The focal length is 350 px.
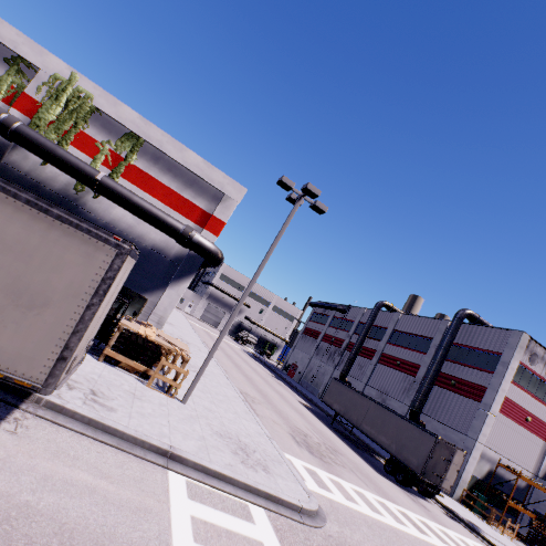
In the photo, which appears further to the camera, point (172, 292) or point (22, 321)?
point (172, 292)

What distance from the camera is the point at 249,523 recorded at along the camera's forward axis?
8.33 metres

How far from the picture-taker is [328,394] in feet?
118

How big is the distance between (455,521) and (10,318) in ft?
87.2

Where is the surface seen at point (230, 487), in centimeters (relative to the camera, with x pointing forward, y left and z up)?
(939, 114, -579)

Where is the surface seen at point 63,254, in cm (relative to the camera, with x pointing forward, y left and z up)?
(585, 345, 29)

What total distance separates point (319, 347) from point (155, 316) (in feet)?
139

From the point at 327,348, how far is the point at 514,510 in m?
30.0

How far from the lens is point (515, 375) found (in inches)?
1184

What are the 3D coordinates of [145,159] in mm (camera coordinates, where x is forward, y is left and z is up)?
(19939, 7126, 6308)

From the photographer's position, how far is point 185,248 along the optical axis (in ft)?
64.1

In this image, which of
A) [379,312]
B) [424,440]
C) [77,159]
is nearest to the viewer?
[77,159]

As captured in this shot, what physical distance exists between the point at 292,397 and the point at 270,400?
10632 millimetres

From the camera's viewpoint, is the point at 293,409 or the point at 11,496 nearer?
the point at 11,496

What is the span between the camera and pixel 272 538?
8219 millimetres

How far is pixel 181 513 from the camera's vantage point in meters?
7.28

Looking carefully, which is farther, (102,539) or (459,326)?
(459,326)

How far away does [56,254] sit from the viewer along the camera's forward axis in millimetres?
5821

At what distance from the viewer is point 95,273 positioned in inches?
236

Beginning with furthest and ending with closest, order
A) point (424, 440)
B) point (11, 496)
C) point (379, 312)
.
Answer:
point (379, 312)
point (424, 440)
point (11, 496)

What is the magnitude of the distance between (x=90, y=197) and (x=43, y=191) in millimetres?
2154

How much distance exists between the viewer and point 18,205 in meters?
5.67

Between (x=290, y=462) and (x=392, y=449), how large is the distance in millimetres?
14866
